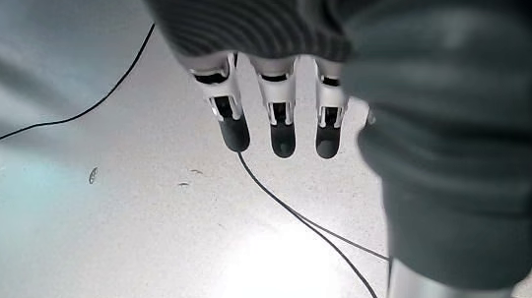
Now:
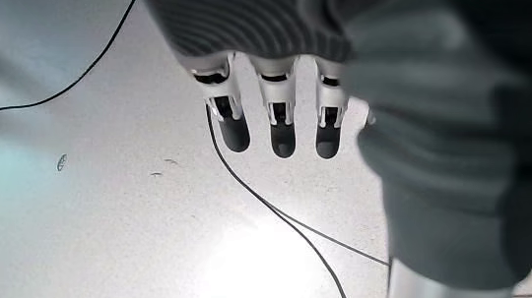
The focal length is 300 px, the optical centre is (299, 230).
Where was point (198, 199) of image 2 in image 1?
[224, 208]
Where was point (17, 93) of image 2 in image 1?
[49, 111]
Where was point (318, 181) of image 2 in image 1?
[343, 187]
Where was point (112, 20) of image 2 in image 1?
[138, 37]
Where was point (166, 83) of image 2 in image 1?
[191, 96]
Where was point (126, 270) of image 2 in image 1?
[156, 279]
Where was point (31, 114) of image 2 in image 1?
[63, 130]
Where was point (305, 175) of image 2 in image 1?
[330, 182]
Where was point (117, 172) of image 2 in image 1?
[145, 184]
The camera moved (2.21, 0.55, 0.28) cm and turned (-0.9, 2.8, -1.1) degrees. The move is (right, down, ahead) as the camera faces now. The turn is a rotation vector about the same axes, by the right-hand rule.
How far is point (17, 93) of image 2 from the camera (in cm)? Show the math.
In image 1: (49, 111)
Lens distortion: too large to triangulate
Depth by eye ≈ 106.0 cm
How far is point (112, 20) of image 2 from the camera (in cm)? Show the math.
In image 1: (138, 37)
Lens distortion: too large to triangulate
Depth by eye ≈ 94.5 cm
